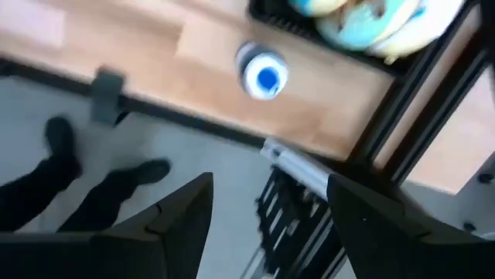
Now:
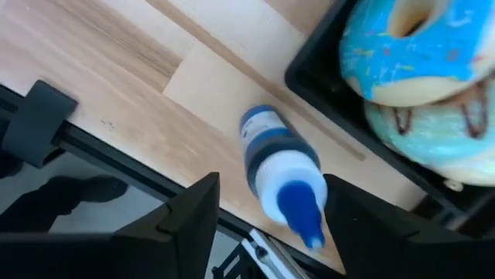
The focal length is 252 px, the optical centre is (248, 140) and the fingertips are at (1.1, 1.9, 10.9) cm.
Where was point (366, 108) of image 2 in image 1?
[317, 23]
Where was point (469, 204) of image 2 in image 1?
[406, 71]
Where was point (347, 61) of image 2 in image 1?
out of view
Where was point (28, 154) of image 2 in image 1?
[102, 122]
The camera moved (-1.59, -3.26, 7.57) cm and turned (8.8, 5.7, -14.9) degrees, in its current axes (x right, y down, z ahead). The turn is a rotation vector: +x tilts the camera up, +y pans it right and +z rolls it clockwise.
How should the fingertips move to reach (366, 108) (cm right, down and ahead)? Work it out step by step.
In image 1: (317, 23)
Lens distortion: small
With the camera's turn undone = (317, 23) rotated by (-8.8, -5.7, 14.9) degrees = (309, 86)
Shift in x = 309 - 366 = -57 px
Pixels from centre = 309 - 248 = 61 px
Depth = (focal length * move right - pixels from centre * move ahead) / shift = (252 * (-1.59) - 61 * 7.57) / (-57) = (-400.68 - 461.77) / (-57) = -862.45 / (-57) = 15.1 cm
Right of the camera = (x - centre x) * depth / focal length = (366 - 248) * 15.1 / 252 = 7.1 cm
Down from the camera = (y - centre y) * depth / focal length = (108 - 140) * 15.1 / 252 = -1.9 cm
From the fingertips = (right, down, depth) - fingertips = (7.1, -1.9, 15.1) - (1.1, 1.9, 10.9) = (6.0, -3.8, 4.2) cm
Between the fingers? no
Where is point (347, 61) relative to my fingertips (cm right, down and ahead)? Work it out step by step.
In image 1: out of view, so can't triangulate
Estimated depth ≈ 13.9 cm
Right of the camera = (x - centre x) * depth / focal length = (347 - 248) * 13.9 / 252 = 5.5 cm
Down from the camera = (y - centre y) * depth / focal length = (61 - 140) * 13.9 / 252 = -4.4 cm
From the fingertips = (right, down, depth) - fingertips = (5.5, -4.4, 13.9) - (1.1, 1.9, 10.9) = (4.4, -6.3, 3.0) cm
Between the fingers? no
